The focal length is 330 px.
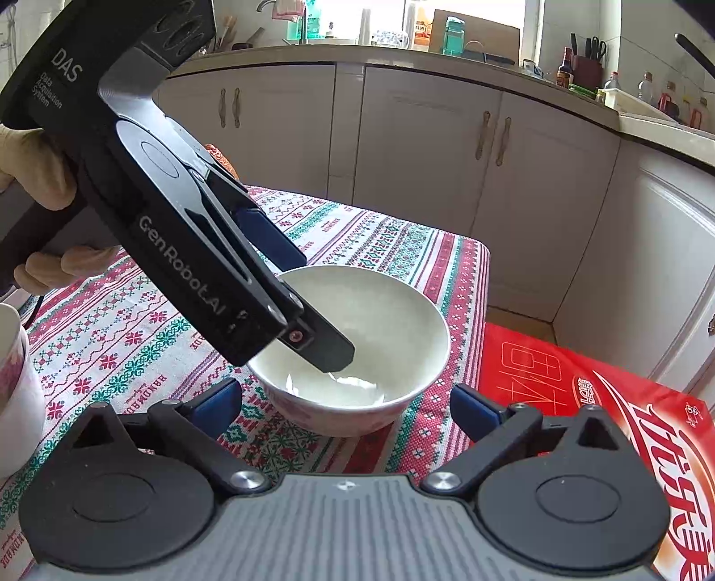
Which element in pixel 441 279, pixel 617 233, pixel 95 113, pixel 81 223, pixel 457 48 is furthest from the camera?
pixel 457 48

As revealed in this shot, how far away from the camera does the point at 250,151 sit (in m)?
1.010

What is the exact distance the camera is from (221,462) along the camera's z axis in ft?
0.204

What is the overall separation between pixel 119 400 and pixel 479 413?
0.665 ft

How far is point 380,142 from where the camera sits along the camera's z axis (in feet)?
2.873

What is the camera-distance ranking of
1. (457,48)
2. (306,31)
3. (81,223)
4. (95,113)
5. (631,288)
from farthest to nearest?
(306,31) > (457,48) > (631,288) > (81,223) > (95,113)

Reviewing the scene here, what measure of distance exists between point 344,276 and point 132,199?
13.9 cm

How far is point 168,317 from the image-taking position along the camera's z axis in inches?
9.31

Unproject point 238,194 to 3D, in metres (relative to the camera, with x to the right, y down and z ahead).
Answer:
(-0.061, -0.063, 0.175)

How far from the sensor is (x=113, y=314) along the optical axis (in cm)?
23.1

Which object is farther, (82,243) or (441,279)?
(441,279)

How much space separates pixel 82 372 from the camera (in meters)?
0.180

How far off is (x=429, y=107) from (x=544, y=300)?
70.1 centimetres

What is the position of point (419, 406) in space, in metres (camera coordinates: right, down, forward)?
(0.045, 0.061, 0.195)

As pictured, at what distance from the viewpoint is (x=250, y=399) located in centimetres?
18.8

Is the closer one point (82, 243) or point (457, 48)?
point (82, 243)

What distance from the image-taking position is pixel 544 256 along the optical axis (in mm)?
886

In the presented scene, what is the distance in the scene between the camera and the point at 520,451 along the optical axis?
0.073 m

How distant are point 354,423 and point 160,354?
0.509 feet

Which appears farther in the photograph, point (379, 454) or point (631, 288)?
point (631, 288)

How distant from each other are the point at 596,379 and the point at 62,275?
37.7 centimetres

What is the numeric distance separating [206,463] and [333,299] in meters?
0.145

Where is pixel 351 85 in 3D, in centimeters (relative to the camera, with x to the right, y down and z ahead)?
(1.5, -62.8, 79.4)
